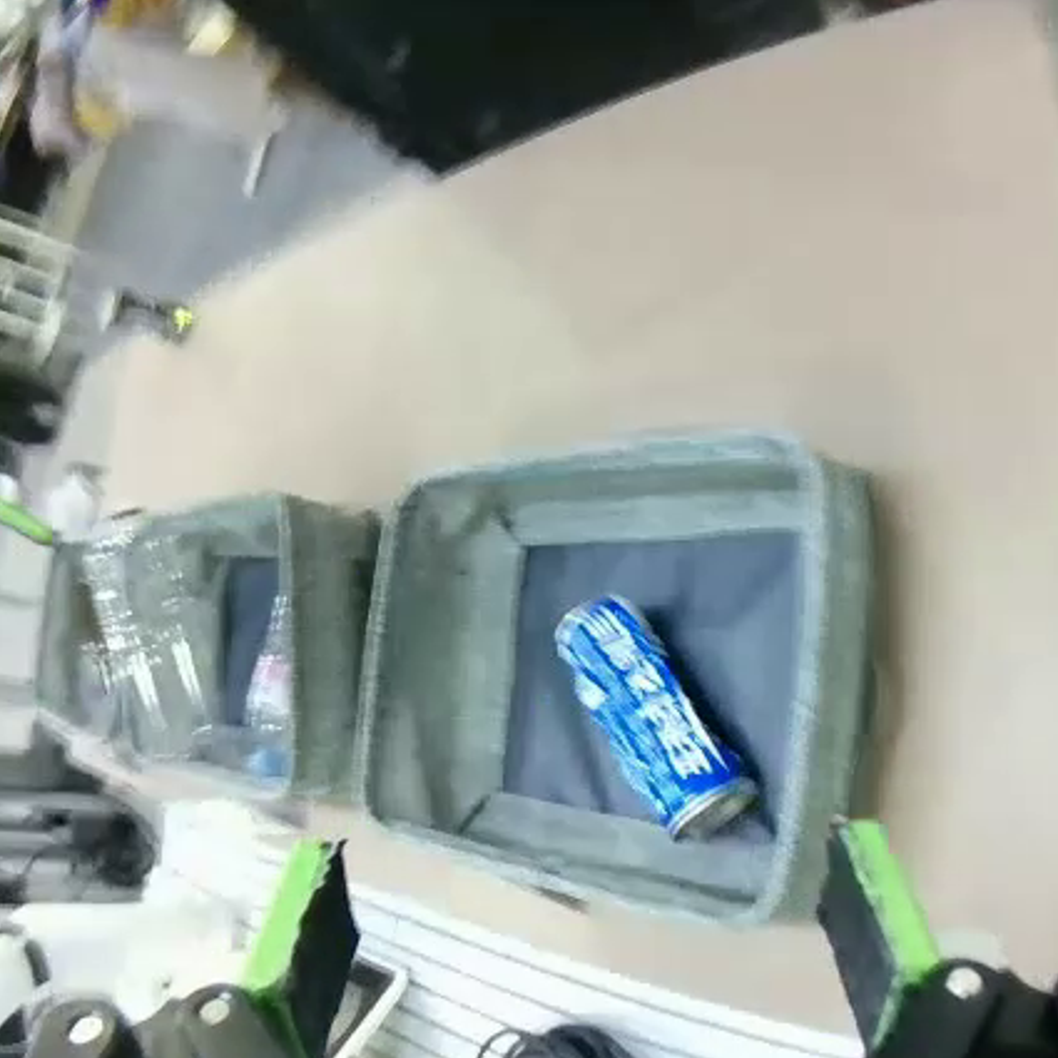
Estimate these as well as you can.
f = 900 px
Not the length, the width: how wide is the blue can @ 695,785 (centimeters)?
4.7
Please tell me how long the blue can @ 695,785 is. Answer in centimeters.
13.8
